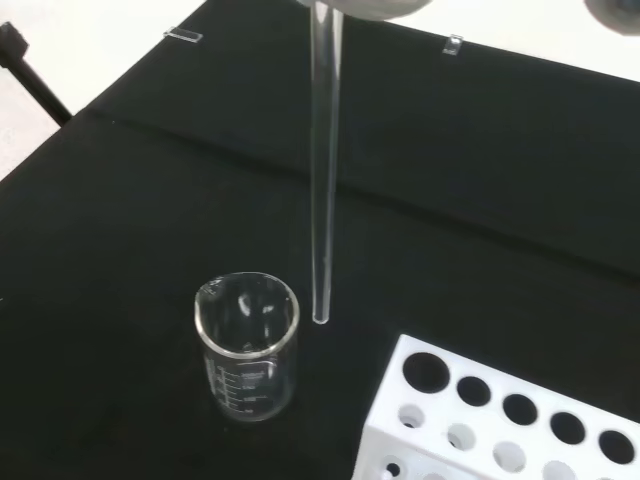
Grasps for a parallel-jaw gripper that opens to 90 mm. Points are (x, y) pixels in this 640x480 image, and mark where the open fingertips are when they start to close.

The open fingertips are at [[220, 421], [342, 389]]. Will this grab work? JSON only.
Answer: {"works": false, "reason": "misses"}

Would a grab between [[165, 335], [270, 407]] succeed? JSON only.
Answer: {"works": false, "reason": "slips"}

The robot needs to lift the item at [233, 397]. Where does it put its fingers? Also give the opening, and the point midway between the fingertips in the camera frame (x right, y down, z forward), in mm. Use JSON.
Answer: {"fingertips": [[182, 340], [313, 329]], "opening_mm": 89, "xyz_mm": [-51, 65, 422]}

